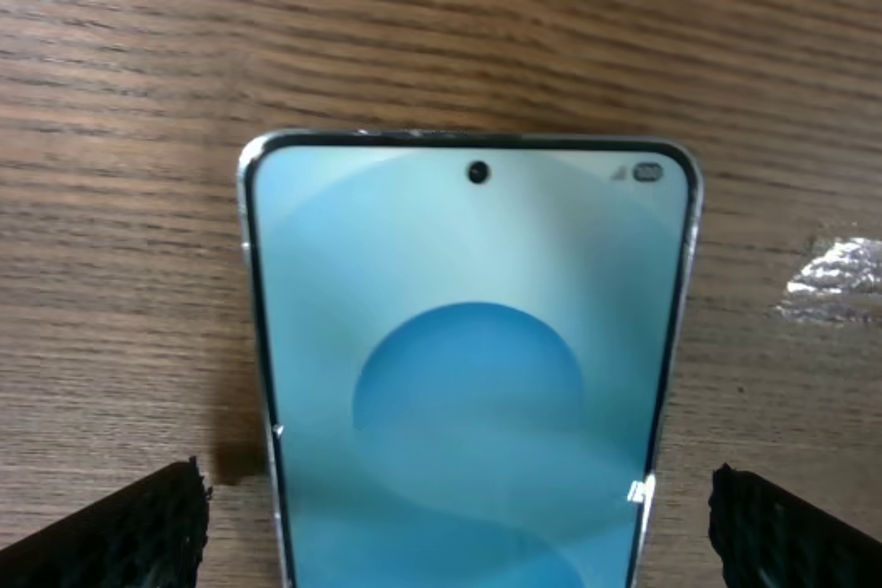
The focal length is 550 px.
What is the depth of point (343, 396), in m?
0.09
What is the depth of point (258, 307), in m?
0.08
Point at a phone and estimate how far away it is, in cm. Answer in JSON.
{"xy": [471, 258], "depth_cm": 8.4}
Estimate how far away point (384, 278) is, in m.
0.08
